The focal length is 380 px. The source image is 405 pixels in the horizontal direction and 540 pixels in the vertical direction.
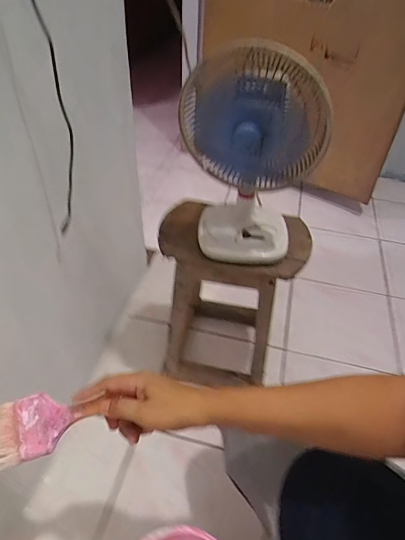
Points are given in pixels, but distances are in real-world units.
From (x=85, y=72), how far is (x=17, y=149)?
25.9 centimetres

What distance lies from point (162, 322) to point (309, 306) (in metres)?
0.459

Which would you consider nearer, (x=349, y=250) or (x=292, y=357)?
(x=292, y=357)

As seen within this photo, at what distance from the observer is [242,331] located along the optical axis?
107.8 centimetres

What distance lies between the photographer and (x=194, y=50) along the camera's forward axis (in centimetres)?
168.7

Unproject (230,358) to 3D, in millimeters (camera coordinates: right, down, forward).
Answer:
(80, 249, 1065)

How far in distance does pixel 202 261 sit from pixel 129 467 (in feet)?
1.522

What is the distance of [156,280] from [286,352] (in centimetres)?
44.8

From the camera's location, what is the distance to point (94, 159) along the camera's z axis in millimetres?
800

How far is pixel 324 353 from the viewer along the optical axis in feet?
3.352

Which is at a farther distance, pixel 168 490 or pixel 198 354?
pixel 198 354

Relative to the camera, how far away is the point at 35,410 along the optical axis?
1.561 feet

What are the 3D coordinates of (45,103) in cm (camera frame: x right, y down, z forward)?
(-23.7, -25.1, 57.0)

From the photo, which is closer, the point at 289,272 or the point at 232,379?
the point at 289,272

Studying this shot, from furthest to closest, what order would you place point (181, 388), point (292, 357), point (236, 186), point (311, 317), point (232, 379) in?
point (311, 317) > point (292, 357) > point (232, 379) > point (236, 186) > point (181, 388)

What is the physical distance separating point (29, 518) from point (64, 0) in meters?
0.927

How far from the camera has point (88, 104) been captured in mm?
753

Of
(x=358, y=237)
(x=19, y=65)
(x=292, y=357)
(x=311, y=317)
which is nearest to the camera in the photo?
(x=19, y=65)

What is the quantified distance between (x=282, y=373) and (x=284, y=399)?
64.2cm

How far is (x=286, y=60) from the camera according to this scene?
0.488 metres

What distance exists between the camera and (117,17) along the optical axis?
765 millimetres

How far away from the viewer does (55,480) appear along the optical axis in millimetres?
784

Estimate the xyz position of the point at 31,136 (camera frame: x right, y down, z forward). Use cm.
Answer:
(-25.8, -20.1, 57.4)
